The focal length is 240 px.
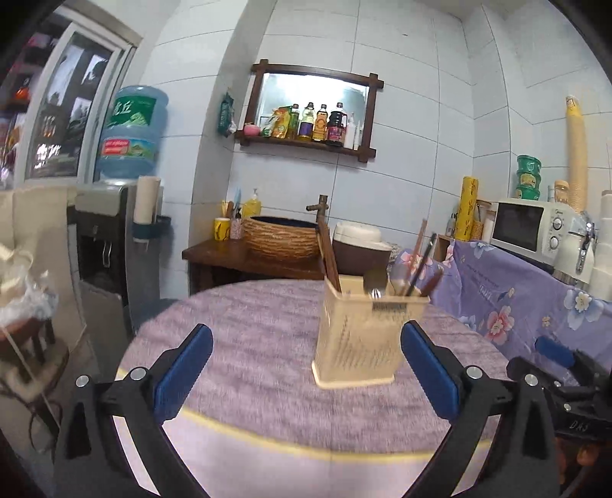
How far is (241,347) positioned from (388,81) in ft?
5.00

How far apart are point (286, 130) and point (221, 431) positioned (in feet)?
4.04

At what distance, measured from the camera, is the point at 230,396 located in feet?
0.85

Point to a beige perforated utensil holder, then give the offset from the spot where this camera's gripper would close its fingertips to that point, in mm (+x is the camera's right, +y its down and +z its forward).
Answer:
(362, 337), offset (72, 70, 158)

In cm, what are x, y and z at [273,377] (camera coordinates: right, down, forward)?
(-4.9, 17.8, 31.3)

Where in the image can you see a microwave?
(536, 226)

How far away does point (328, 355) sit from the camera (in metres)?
0.29

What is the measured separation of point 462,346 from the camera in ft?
1.41

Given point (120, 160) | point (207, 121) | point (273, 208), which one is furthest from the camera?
point (273, 208)

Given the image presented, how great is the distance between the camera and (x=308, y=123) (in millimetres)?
1079

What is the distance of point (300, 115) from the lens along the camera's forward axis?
109.7 centimetres

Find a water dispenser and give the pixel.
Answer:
(114, 229)

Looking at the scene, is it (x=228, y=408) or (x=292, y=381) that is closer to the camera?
(x=228, y=408)

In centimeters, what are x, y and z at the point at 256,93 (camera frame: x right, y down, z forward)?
(-28.6, -93.6, 109.0)

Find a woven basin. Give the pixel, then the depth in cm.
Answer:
(282, 238), 87.1 cm

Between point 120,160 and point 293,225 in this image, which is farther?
point 293,225

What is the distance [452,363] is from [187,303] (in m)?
0.52

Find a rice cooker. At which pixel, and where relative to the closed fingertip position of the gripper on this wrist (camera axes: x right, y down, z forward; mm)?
(362, 248), offset (194, -65, 676)

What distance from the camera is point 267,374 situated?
31.6cm

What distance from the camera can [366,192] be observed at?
48.76 inches

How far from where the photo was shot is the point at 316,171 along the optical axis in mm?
1220

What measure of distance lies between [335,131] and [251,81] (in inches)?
24.80

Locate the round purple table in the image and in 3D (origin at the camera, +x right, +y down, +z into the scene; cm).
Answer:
(248,337), at (-10.6, 14.6, 40.2)
